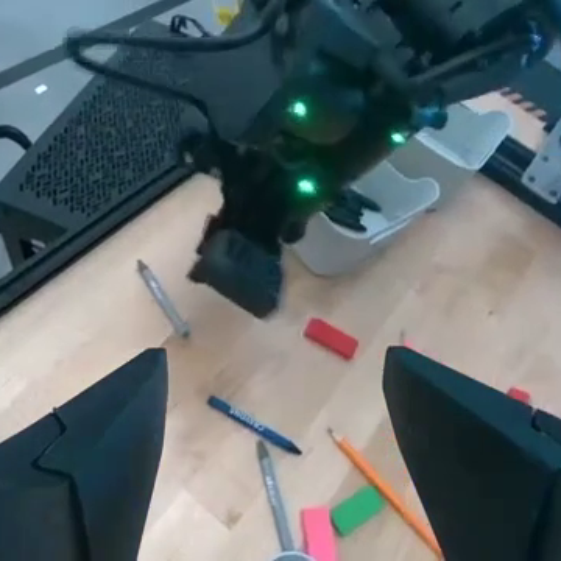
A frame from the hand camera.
Q: how much further does the gripper need to advance to be level with the pen located at (217, 404)
A: About 26.3 cm.
Q: In the left-right direction, how far is the pen located at (217, 404) from the fingers?
A: 2.4 cm to the left or so.
